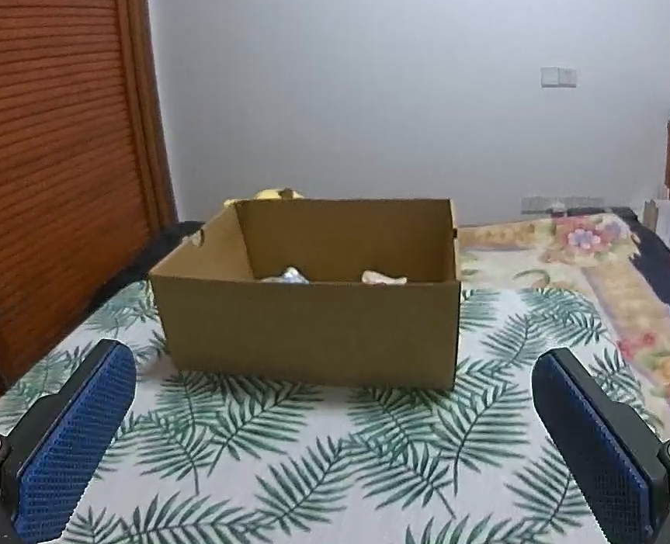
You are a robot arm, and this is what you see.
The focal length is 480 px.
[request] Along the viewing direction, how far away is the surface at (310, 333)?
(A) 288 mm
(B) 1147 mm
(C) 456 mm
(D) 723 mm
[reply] C
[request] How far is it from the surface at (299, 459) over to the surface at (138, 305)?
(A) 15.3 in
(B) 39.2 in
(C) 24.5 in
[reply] A
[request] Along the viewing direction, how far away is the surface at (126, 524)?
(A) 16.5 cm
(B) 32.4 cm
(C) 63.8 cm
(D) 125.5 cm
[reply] B
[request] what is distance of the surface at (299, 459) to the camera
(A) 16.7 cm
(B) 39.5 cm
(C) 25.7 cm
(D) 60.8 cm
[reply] B
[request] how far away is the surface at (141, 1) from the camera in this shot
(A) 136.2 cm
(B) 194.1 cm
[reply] B
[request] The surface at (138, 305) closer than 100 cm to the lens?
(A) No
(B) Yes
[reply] B
